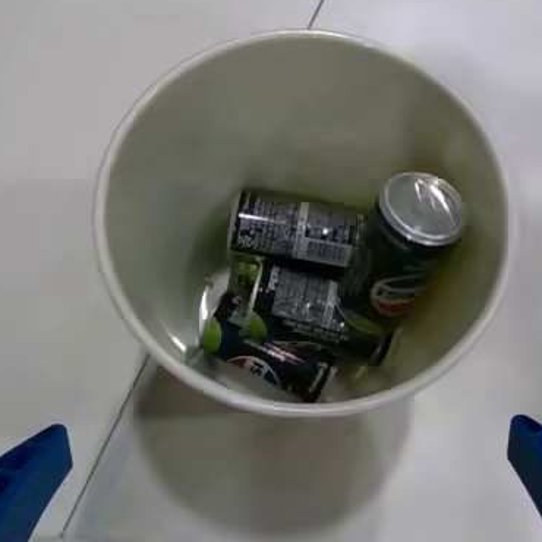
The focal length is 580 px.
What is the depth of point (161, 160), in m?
0.346
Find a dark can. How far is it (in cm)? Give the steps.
Location: (276, 303)
Edges: (306, 342), (321, 276)
Span in pixels = sqrt((321 - 306)^2 + (342 - 276)^2) = 68 px
Physical span: about 4.5 cm
Distance = focal length * physical span / span in pixels = 580 * 4.5 / 68 = 38.4 cm
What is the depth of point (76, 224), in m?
0.505
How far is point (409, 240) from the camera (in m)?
0.298
